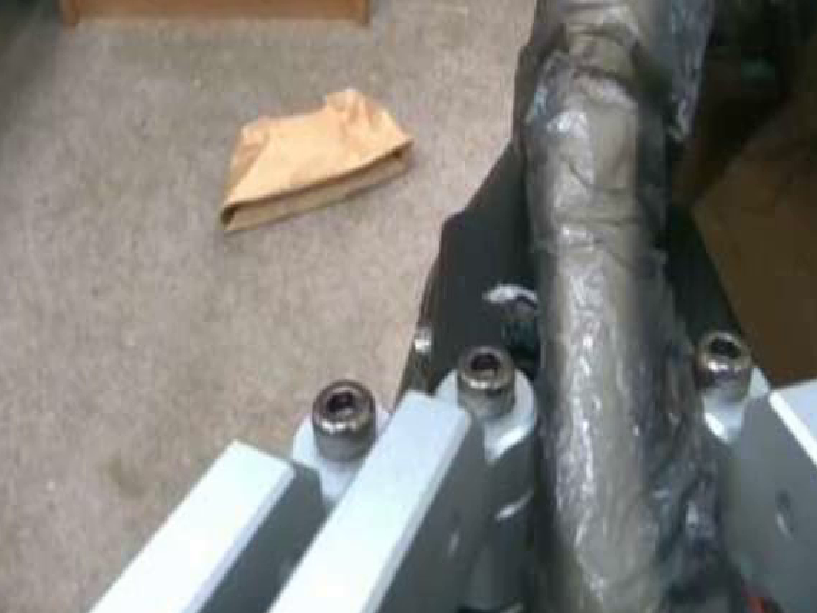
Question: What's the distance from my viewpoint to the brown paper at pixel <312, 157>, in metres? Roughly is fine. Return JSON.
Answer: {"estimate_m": 0.71}

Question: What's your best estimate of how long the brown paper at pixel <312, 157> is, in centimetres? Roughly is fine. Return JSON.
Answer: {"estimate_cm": 18}

